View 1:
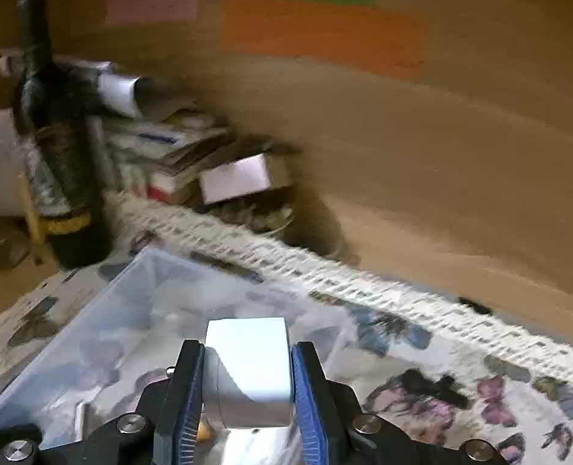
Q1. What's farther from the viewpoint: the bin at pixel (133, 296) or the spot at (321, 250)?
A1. spot at (321, 250)

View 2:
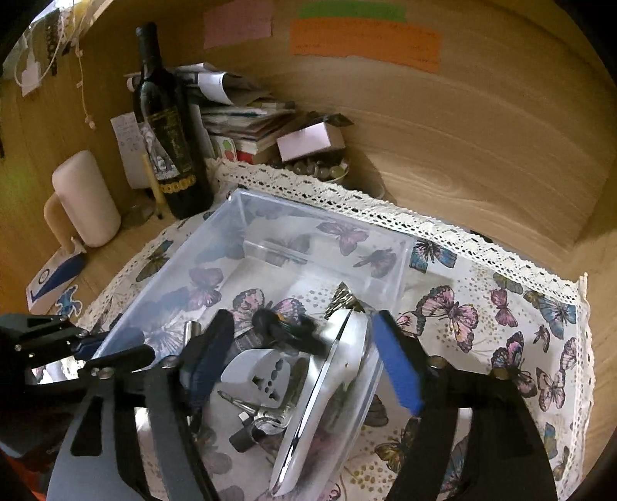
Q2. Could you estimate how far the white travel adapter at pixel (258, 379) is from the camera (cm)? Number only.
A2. 13.8

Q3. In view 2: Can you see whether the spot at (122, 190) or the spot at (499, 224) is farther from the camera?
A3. spot at (122, 190)

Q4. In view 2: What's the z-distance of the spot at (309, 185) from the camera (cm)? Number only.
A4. 28.3

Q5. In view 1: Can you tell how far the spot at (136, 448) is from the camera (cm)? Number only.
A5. 6.1

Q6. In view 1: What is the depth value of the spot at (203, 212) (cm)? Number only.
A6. 37.0

